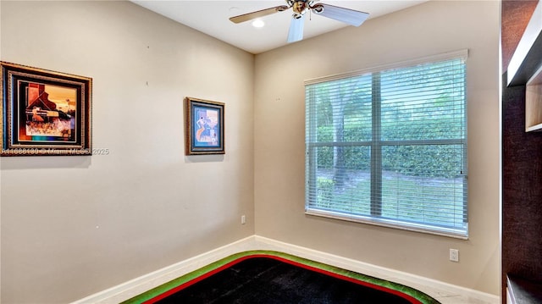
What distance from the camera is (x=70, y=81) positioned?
7.72 ft

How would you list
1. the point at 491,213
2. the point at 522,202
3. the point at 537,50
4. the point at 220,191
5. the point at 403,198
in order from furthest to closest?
the point at 220,191 > the point at 403,198 > the point at 491,213 > the point at 522,202 > the point at 537,50

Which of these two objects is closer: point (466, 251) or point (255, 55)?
point (466, 251)

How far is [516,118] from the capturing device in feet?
5.47

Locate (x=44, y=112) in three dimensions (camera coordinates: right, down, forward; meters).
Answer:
(-1.79, -0.31, 2.24)

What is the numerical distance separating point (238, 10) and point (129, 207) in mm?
2253

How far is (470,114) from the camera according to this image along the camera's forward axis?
2564 millimetres

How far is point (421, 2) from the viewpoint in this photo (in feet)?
9.07

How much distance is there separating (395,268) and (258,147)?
229 centimetres

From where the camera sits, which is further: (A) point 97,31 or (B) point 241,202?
(B) point 241,202

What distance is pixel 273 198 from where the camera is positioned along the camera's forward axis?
4023mm

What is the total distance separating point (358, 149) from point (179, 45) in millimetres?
2350

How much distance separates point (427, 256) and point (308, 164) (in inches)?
63.8

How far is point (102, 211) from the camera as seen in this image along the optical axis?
2.57 meters

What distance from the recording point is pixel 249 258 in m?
3.49

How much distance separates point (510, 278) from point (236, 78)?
343 cm

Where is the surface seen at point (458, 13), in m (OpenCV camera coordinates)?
(1.73, -1.27, 2.60)

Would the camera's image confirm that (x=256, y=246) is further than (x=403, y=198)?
Yes

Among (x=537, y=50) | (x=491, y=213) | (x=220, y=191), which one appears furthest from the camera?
(x=220, y=191)

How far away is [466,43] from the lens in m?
2.57

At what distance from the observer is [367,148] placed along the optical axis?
3.17m

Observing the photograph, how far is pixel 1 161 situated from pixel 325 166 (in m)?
3.02

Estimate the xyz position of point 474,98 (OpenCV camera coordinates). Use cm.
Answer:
(183, -48, 254)
